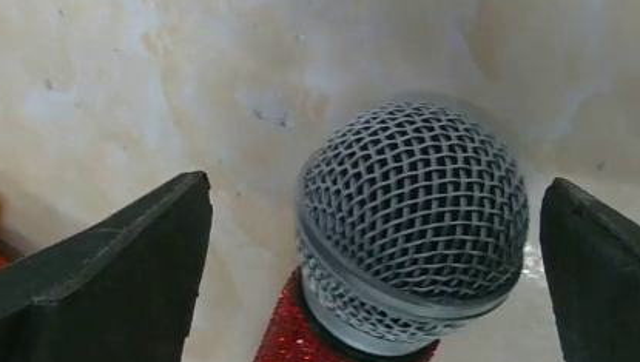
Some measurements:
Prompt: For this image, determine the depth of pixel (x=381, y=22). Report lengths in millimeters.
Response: 159

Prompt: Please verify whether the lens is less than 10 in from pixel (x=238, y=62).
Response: Yes

